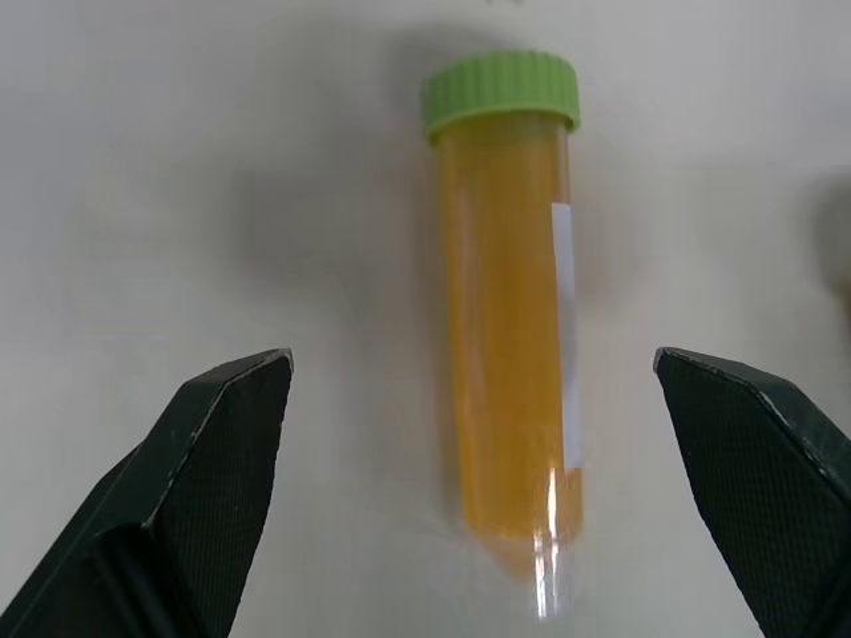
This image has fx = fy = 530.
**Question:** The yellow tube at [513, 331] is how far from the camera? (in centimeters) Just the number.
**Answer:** 11.3

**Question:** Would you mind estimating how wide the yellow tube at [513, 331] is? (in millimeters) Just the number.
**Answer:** 29

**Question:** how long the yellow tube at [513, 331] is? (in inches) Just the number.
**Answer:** 4.3

